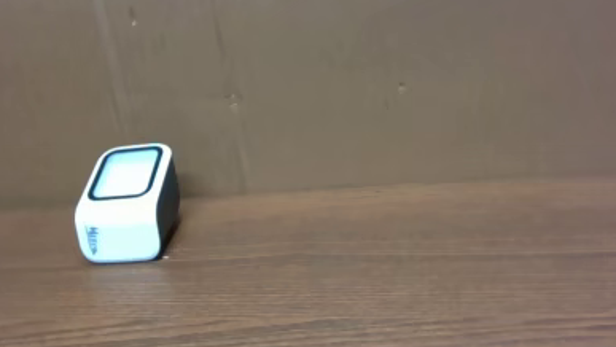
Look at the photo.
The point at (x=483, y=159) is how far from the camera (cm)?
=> It's 60.5 cm away.
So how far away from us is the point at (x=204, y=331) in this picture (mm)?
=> The camera is 398 mm from the point at (x=204, y=331).
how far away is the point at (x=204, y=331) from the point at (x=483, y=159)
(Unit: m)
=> roughly 0.373 m
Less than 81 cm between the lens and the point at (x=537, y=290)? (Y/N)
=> Y
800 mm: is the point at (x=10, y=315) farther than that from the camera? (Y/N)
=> N
